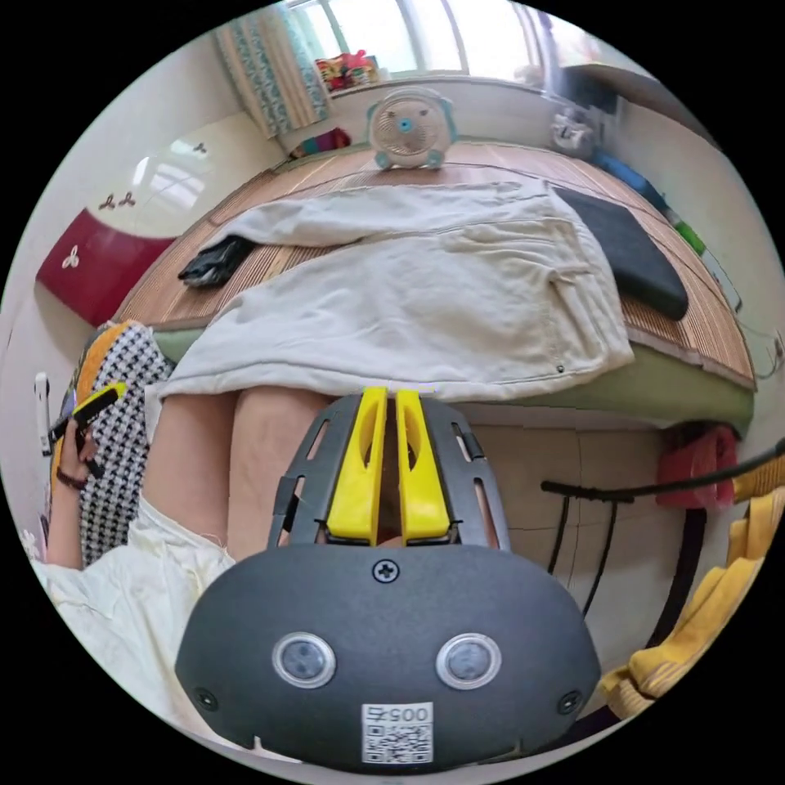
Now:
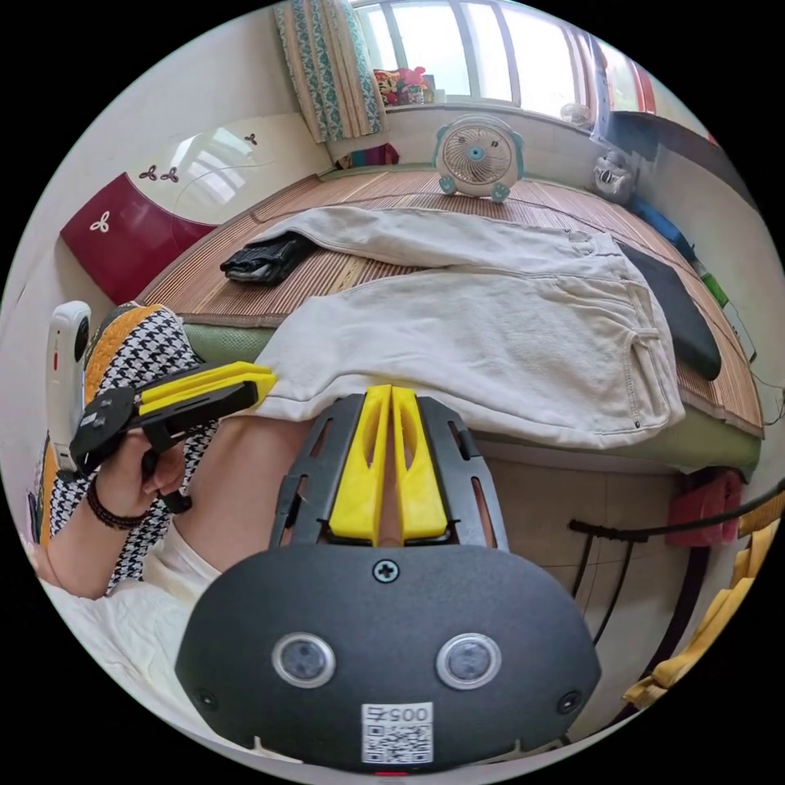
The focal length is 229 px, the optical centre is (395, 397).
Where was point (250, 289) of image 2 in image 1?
[204, 292]
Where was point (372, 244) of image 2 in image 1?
[296, 232]
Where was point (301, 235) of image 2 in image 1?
[239, 236]
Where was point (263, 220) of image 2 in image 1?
[220, 222]
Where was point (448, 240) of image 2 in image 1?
[365, 215]
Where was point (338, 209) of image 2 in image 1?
[272, 205]
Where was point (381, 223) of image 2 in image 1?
[306, 211]
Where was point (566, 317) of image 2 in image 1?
[471, 266]
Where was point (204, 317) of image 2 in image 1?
[169, 324]
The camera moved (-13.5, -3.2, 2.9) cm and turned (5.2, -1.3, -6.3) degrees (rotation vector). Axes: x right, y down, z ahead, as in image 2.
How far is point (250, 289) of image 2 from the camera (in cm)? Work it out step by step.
In image 1: (204, 292)
Lens distortion: too large to triangulate
Depth ≈ 52.8 cm
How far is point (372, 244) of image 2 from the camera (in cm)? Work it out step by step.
In image 1: (296, 232)
Lens distortion: too large to triangulate
Depth ≈ 45.8 cm
